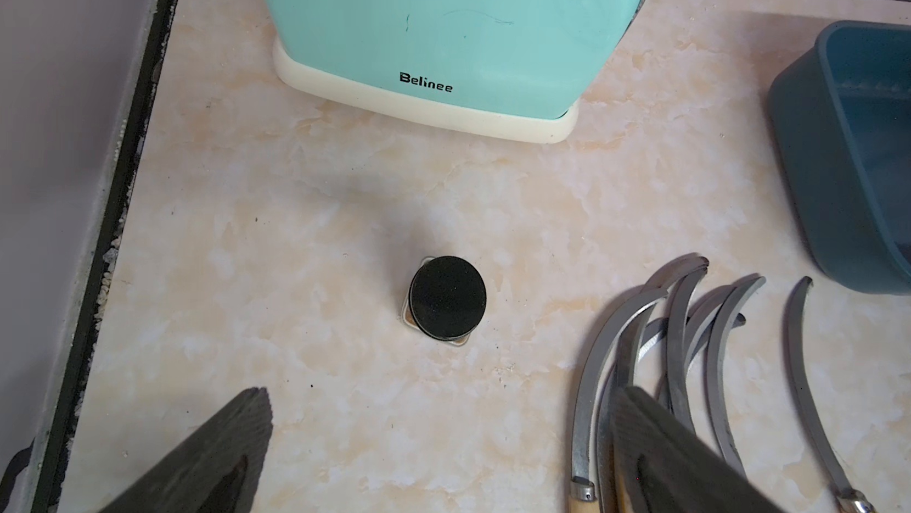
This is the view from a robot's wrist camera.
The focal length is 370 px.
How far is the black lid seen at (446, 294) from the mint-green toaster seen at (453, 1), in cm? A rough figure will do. 16cm
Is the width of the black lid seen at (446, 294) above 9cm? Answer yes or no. No
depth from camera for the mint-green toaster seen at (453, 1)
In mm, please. 216mm
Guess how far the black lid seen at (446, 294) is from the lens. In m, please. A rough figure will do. 0.20m
